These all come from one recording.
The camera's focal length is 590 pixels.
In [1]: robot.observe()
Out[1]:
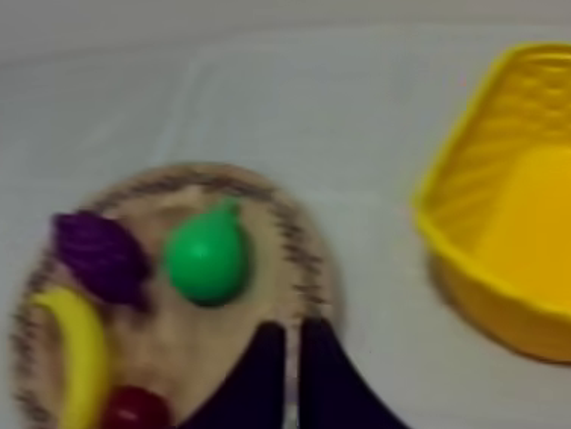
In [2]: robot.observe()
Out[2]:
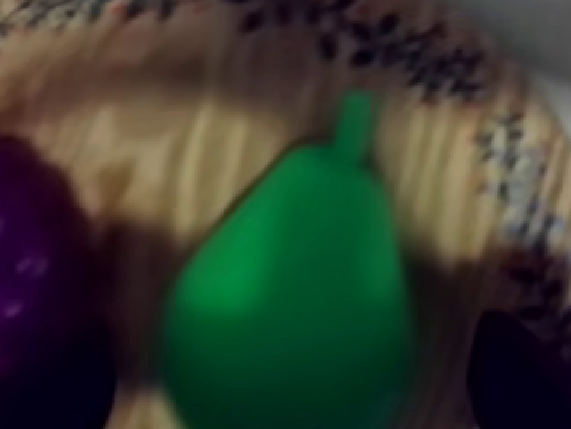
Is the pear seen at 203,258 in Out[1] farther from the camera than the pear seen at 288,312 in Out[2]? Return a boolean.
True
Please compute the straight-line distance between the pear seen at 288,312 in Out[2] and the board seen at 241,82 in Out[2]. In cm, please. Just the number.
7.3
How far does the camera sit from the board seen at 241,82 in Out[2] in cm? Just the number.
16.7
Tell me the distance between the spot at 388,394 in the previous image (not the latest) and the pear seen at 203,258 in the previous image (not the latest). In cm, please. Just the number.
16.5
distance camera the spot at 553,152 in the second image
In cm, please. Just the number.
14.7
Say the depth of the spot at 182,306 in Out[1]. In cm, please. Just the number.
47.2
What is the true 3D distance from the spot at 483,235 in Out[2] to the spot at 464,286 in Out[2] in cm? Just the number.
1.5
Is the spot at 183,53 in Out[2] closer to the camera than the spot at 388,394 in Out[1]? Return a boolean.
True
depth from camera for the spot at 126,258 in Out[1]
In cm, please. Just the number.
47.4
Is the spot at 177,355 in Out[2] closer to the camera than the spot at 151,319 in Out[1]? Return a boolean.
True
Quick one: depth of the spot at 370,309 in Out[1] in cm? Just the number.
43.4
